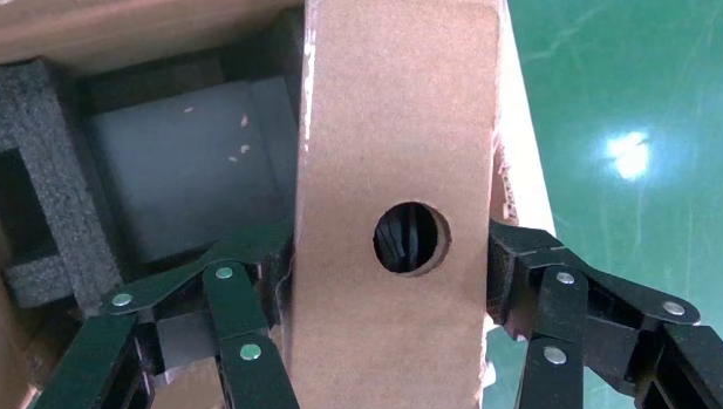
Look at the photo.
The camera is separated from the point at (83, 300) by 44.4 centimetres.
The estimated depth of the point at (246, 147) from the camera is 57.3 centimetres.
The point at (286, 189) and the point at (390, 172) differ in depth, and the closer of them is the point at (390, 172).
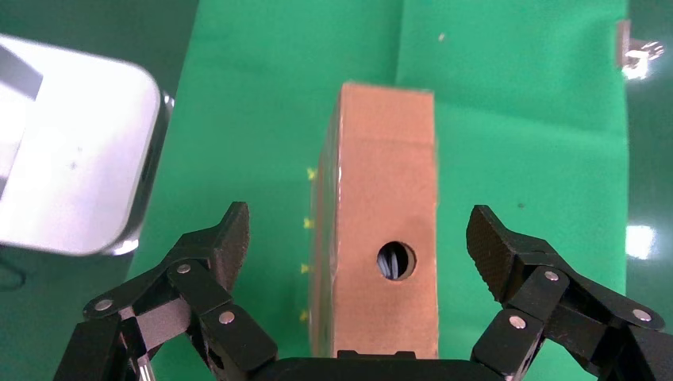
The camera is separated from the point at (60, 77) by 82.8 centimetres.
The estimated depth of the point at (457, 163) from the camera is 44.3 centimetres.
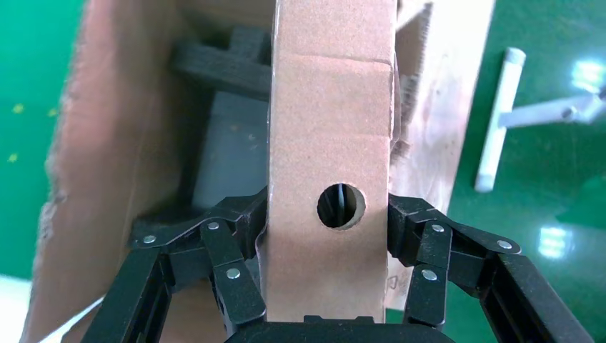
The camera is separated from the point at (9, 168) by 48.5 centimetres.
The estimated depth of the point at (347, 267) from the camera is 13.0 centimetres.
